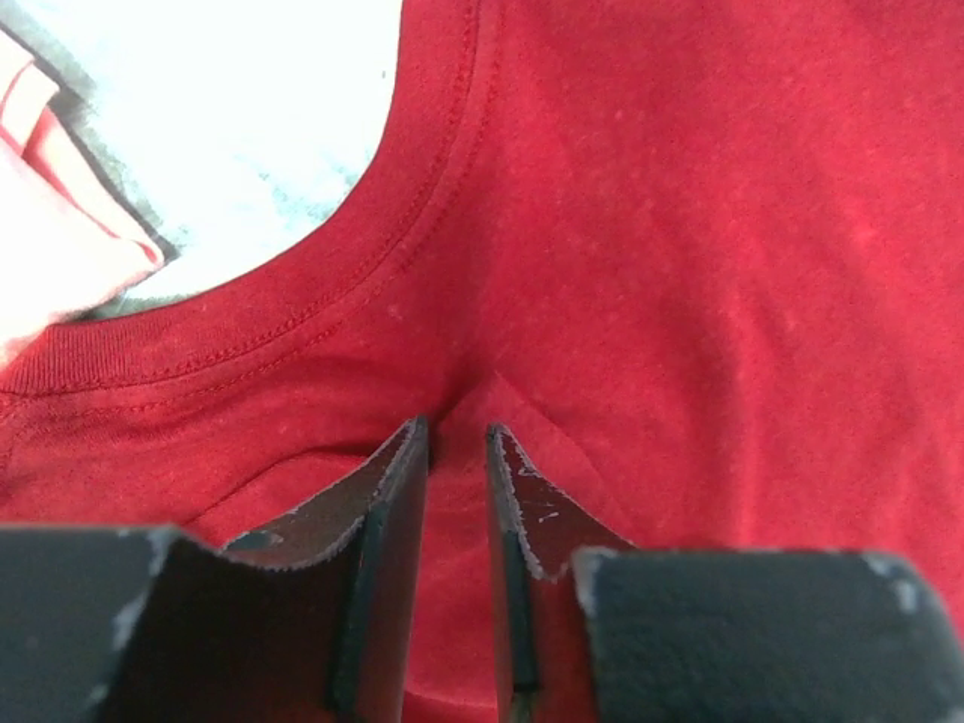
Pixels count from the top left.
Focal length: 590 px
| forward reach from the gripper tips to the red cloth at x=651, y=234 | 6 cm |
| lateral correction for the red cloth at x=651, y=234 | 6 cm right |
